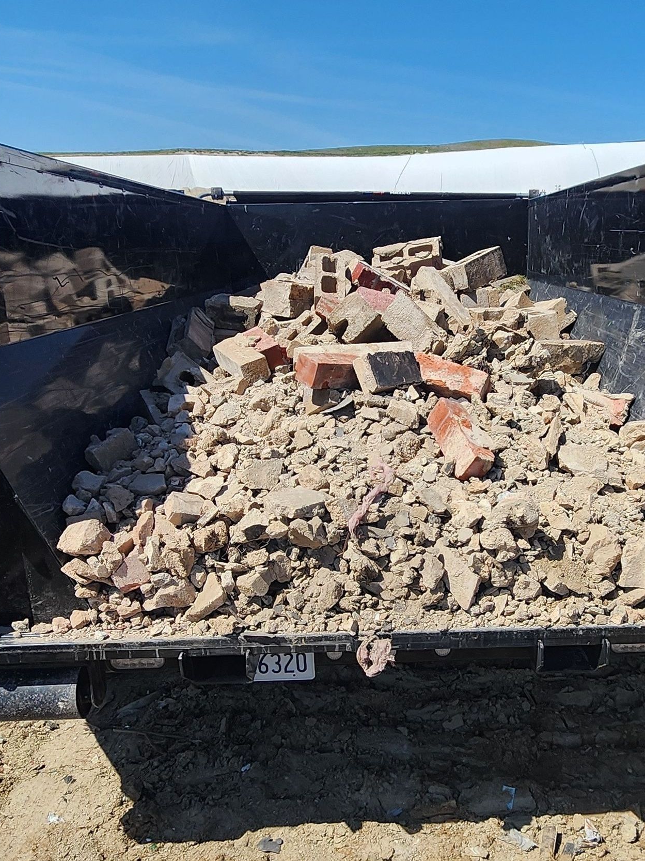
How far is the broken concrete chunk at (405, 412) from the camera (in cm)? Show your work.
Opposite edges: (387, 406), (419, 422)
Physical size ≈ 15.5 cm
Size in the image = √((419 - 387)² + (422 - 406)²) = 36 px
Focal length ≈ 680 px
Depth = focal length · physical size / size in the image = 680 · 15.5 / 36 = 292.8 cm
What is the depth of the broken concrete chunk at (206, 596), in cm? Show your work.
Opposite edges: (218, 576), (191, 622)
Physical size ≈ 17.2 cm
Size in the image = √((218 - 191)² + (622 - 576)²) = 53 px
Depth = focal length · physical size / size in the image = 680 · 17.2 / 53 = 220.7 cm
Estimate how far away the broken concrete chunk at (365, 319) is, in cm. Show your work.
Opposite edges: (329, 328), (394, 296)
Physical size ≈ 41.1 cm
Size in the image = √((394 - 329)² + (328 - 296)²) = 72 px
Depth = focal length · physical size / size in the image = 680 · 41.1 / 72 = 388.2 cm
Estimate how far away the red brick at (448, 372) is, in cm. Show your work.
Opposite edges: (415, 357), (490, 383)
Physical size ≈ 37.0 cm
Size in the image = √((490 - 415)² + (383 - 357)²) = 79 px
Depth = focal length · physical size / size in the image = 680 · 37.0 / 79 = 318.5 cm
